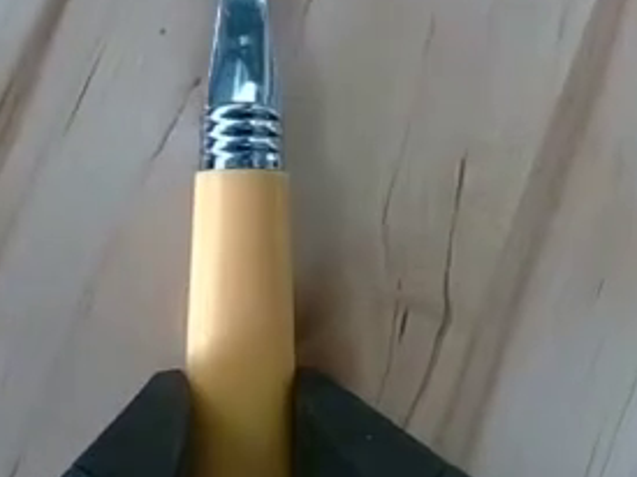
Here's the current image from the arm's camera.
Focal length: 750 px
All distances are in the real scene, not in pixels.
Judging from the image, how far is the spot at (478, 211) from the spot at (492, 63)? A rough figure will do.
22 mm
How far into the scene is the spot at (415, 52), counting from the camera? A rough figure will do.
116 mm
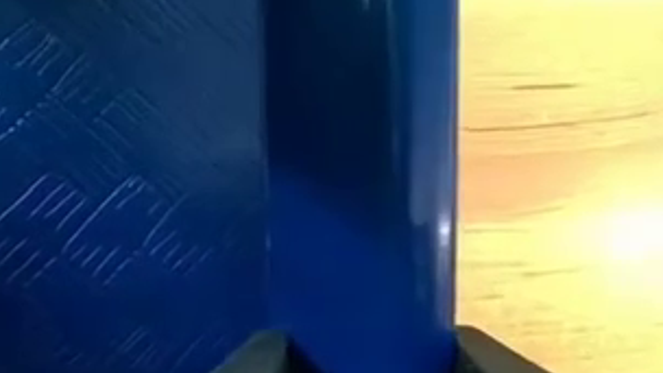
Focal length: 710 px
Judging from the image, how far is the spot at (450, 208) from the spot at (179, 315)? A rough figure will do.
43 mm
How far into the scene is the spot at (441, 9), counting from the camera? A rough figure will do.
92 mm
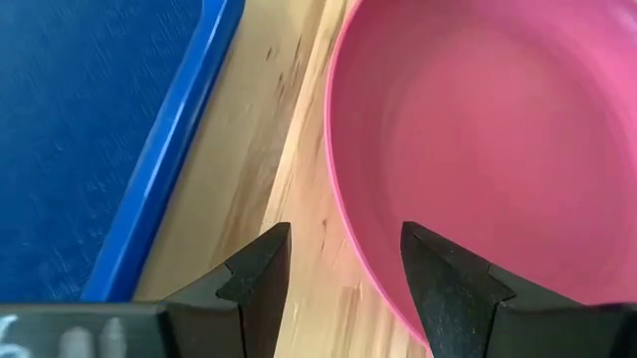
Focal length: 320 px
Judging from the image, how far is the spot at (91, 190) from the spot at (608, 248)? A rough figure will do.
279 mm
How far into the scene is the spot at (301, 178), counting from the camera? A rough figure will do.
168 mm
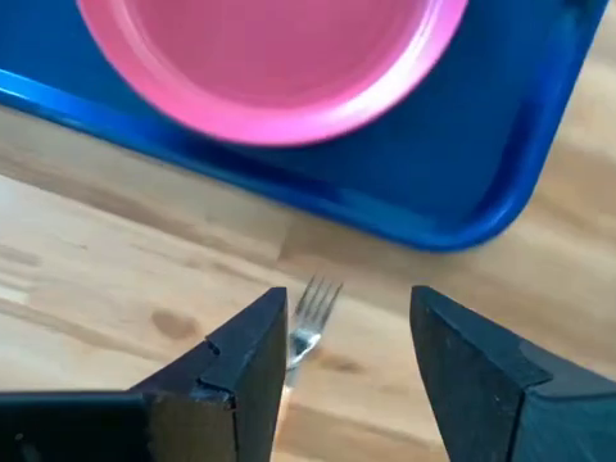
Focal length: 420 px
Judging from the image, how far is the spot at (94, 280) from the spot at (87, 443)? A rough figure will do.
310 mm
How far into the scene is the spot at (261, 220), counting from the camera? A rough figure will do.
307 mm
